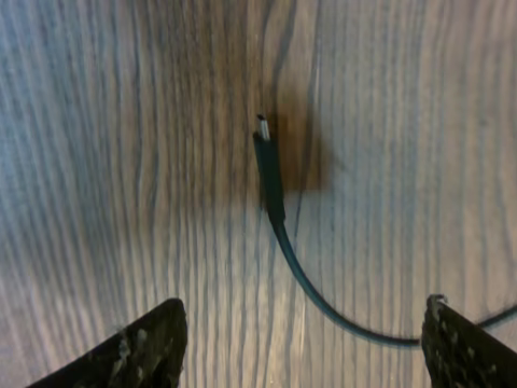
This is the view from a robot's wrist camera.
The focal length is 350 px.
**Question:** Say how far the tool tip is from the small plug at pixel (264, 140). I need it in millimetres. No need to be exact. Write numbers in words.
**Answer:** sixty-two millimetres

